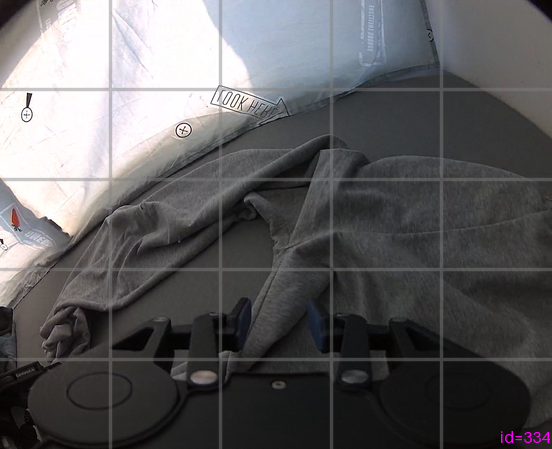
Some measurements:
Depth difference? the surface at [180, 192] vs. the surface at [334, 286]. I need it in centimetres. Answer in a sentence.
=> Seen from the camera, the surface at [180, 192] lies further off than the surface at [334, 286] by about 19.9 cm.
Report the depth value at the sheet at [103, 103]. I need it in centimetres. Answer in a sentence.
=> The image puts the sheet at [103, 103] at a depth of 29.7 cm.
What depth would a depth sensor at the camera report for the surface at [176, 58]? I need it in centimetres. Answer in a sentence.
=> The surface at [176, 58] has a depth from the camera of 30.1 cm.
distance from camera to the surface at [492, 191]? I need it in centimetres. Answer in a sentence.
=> In this image, the depth of the surface at [492, 191] is roughly 16.3 cm.
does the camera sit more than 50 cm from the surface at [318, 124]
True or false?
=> false
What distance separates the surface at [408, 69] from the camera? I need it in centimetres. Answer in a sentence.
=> The image puts the surface at [408, 69] at a depth of 37.1 cm.
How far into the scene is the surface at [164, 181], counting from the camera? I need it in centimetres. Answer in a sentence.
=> Seen from the camera, the surface at [164, 181] lies at a depth of 42.8 cm.
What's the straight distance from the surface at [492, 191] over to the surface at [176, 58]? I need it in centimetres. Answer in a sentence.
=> The real-world distance between the surface at [492, 191] and the surface at [176, 58] is approximately 43.9 cm.
